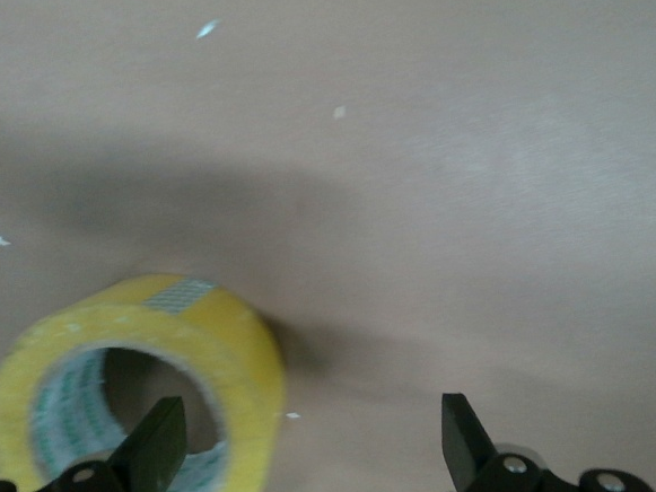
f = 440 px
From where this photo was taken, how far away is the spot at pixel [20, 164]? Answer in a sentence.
Seen from the camera, the spot at pixel [20, 164] lies at a depth of 8 inches.
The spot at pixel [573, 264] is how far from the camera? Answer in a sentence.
The camera sees the spot at pixel [573, 264] at a depth of 8 inches.
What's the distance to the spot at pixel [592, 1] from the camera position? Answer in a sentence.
The camera sees the spot at pixel [592, 1] at a depth of 7 inches.
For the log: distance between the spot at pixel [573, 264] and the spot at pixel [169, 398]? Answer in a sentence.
distance from the spot at pixel [573, 264] to the spot at pixel [169, 398] is roughly 7 inches
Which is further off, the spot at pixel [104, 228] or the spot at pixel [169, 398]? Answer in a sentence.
Of the spot at pixel [104, 228] and the spot at pixel [169, 398], the camera is farther from the spot at pixel [104, 228].
